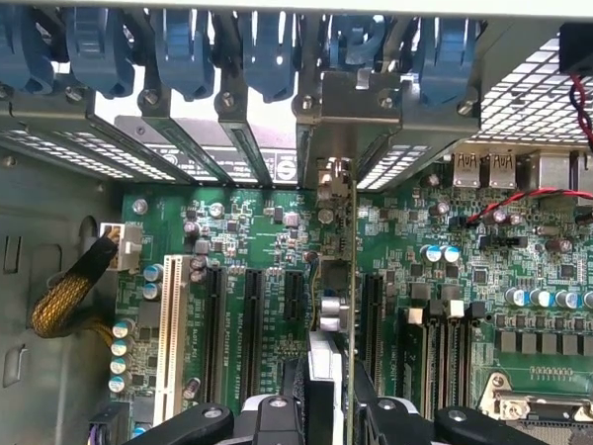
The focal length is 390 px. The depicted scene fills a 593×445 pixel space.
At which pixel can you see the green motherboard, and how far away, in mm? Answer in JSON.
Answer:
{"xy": [264, 231], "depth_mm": 209}

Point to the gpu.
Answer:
(334, 280)

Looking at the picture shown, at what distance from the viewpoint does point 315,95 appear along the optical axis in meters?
0.101

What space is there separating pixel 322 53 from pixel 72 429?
200 mm

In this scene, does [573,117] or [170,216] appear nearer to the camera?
[573,117]

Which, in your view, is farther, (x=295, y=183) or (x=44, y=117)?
(x=295, y=183)

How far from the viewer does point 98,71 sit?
0.296 ft

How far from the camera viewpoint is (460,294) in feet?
0.671

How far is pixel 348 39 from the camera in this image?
0.092 metres

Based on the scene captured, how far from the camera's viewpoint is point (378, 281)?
0.201 metres

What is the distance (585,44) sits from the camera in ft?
0.252

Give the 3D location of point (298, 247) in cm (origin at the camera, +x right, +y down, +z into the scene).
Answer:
(0.1, 1.4, 20.9)

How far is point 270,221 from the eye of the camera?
0.210 m

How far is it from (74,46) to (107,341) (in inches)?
6.39

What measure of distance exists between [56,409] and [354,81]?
186 millimetres

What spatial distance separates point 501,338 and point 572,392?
4.7 cm

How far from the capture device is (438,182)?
0.654ft

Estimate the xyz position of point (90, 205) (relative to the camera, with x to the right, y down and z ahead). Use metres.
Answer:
(-0.104, -0.009, 0.194)

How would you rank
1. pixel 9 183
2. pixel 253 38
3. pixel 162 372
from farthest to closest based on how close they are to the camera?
1. pixel 162 372
2. pixel 9 183
3. pixel 253 38
